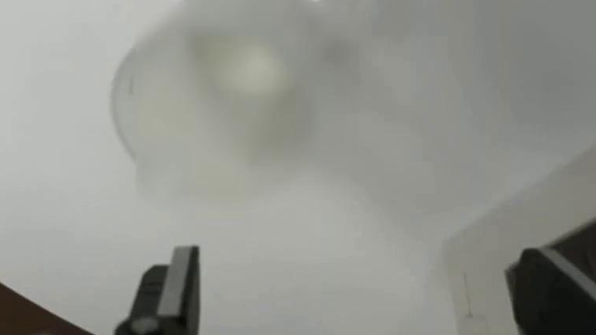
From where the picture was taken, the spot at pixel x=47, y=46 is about 0.316 m away.
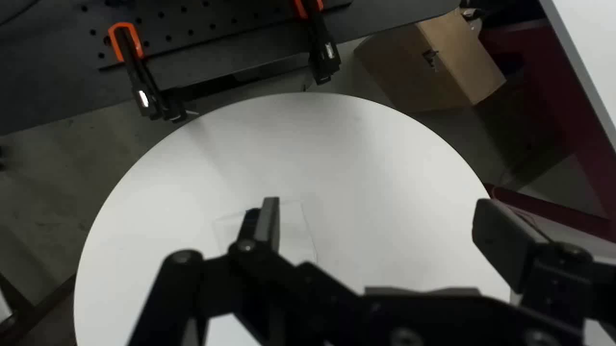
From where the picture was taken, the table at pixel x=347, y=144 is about 0.718 m away.
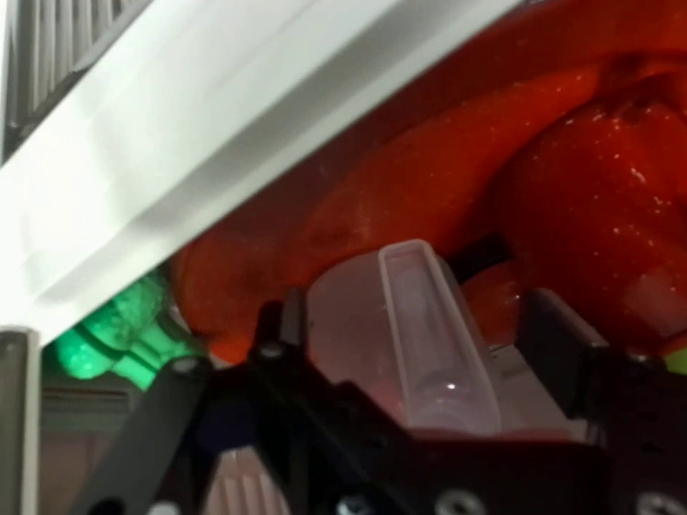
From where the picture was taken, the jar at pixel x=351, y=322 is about 0.195 m away.
